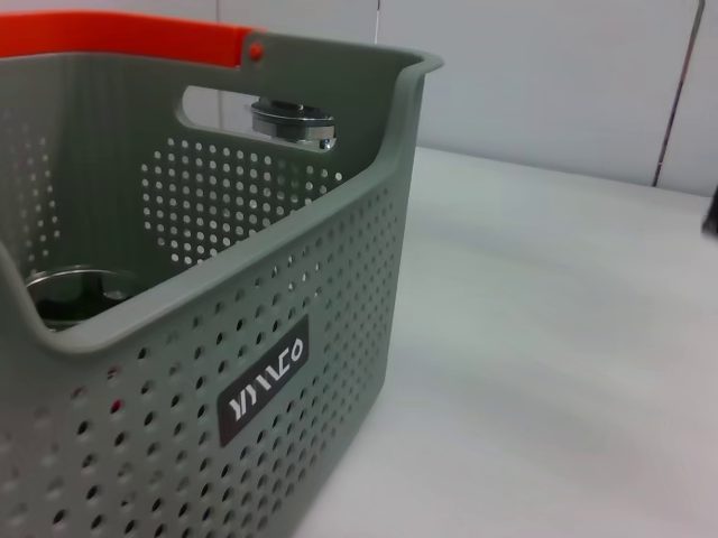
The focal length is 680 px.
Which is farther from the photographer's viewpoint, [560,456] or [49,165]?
[49,165]

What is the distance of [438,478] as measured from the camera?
0.342m

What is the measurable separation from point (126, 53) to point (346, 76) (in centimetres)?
14.7

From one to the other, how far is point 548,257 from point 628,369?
0.173 meters

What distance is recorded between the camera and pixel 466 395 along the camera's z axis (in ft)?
1.333

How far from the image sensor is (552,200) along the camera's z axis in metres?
0.742

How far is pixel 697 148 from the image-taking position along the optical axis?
31.03 inches

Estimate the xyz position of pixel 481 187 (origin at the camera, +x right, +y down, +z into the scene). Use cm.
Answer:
(14.5, -9.7, 76.4)

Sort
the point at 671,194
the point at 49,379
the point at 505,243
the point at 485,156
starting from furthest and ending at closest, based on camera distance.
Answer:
the point at 485,156 > the point at 671,194 > the point at 505,243 > the point at 49,379

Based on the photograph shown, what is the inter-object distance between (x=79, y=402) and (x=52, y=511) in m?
0.027

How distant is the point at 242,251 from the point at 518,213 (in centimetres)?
53.7

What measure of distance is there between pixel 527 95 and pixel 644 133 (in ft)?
0.467

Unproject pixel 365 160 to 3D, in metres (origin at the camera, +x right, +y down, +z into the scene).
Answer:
(0.007, -0.064, 0.384)

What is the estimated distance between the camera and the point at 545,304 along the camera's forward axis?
51.8 centimetres

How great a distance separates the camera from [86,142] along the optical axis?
17.06 inches

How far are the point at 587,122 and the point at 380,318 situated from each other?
583 mm

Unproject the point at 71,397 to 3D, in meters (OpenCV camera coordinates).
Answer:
(-0.065, 0.029, 0.159)

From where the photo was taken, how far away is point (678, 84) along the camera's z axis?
2.533 ft

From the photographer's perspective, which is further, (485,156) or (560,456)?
(485,156)

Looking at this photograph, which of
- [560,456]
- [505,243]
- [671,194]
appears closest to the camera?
[560,456]

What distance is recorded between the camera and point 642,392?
16.54 inches

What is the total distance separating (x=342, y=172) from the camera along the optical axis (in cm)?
39.5

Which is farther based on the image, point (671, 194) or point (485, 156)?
point (485, 156)
